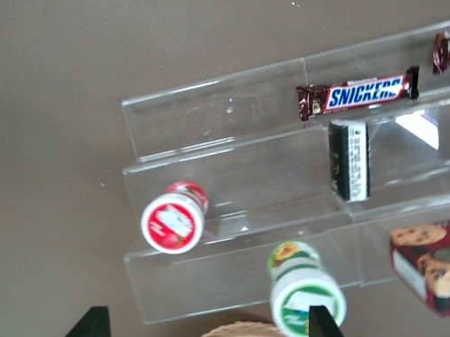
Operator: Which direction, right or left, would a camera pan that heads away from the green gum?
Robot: left
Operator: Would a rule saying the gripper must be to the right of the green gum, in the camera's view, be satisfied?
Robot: no
